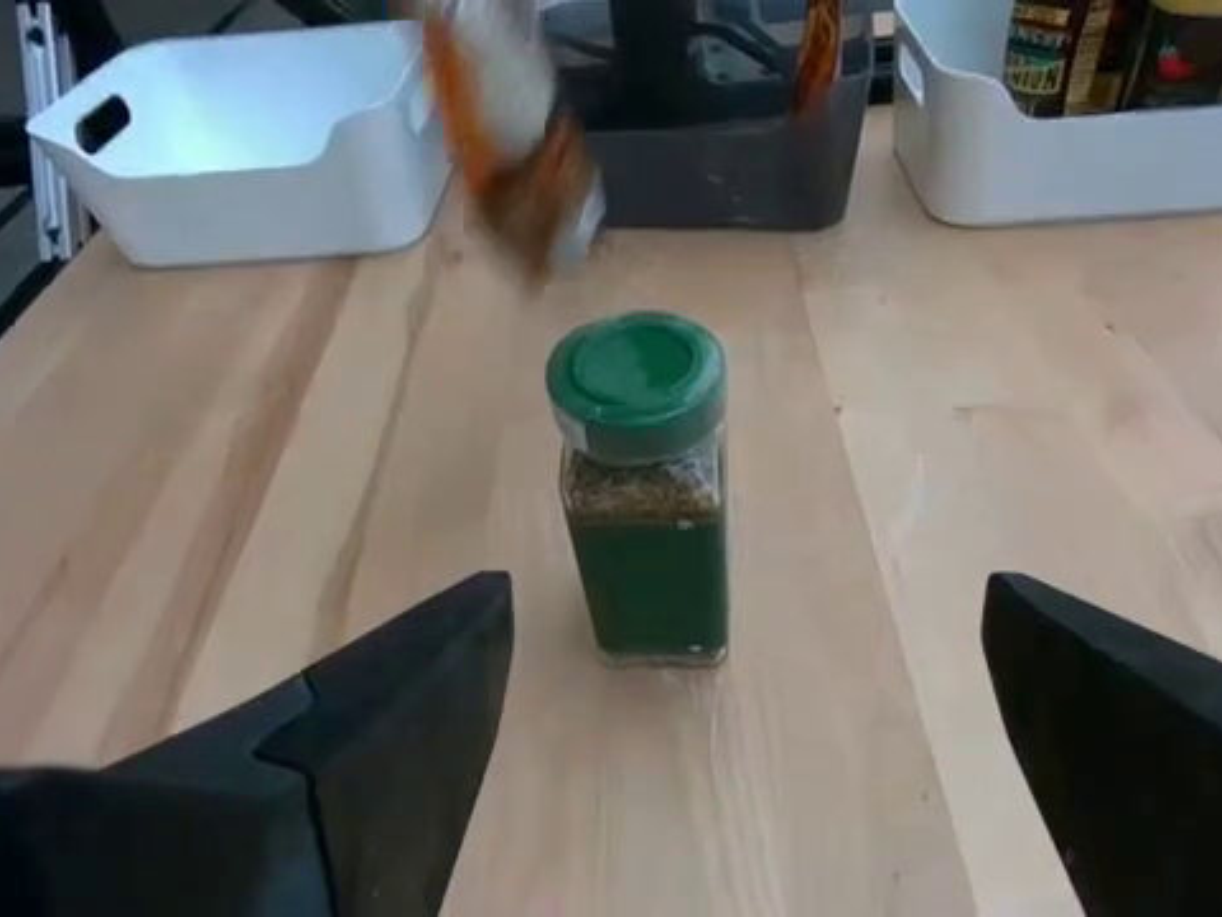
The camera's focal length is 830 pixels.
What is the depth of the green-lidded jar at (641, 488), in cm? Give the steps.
Actual span ≈ 4.2 cm
Edges: (560, 490), (726, 486)
Span in the image = √((726 - 560)² + (490 - 486)²) = 166 px
Distance = focal length × actual span / span in the image = 830 × 4.2 / 166 = 21.0 cm
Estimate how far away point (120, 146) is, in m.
0.483
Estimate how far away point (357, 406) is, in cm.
36.9
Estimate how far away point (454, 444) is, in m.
0.346
